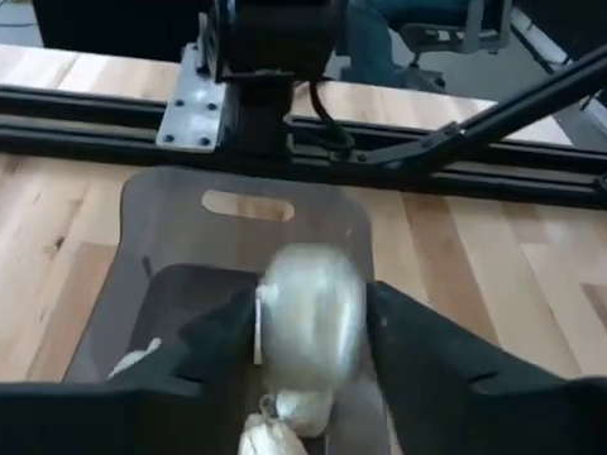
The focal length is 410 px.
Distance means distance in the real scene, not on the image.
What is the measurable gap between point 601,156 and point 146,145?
43.4 cm

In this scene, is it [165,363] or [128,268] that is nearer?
[165,363]

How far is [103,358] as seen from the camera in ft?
0.764

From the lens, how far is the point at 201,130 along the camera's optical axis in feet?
1.193

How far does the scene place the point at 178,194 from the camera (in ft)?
0.859

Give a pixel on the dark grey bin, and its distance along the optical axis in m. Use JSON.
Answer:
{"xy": [238, 253], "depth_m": 0.293}

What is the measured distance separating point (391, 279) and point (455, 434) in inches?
9.82

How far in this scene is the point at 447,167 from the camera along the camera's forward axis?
390 millimetres

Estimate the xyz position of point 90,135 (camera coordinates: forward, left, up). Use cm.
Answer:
(34.8, 18.8, 8.1)

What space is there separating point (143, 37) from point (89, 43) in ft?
0.572

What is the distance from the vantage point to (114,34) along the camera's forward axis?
1.170 m

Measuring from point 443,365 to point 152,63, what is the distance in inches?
19.44

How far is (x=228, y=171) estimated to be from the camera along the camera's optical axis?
35.7 cm

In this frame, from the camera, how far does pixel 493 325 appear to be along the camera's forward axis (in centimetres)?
29.7

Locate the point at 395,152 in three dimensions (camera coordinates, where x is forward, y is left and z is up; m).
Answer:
(0.370, -0.081, 0.067)

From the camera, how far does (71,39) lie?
3.872 feet

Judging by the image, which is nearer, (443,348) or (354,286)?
(443,348)

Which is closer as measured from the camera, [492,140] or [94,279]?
[94,279]
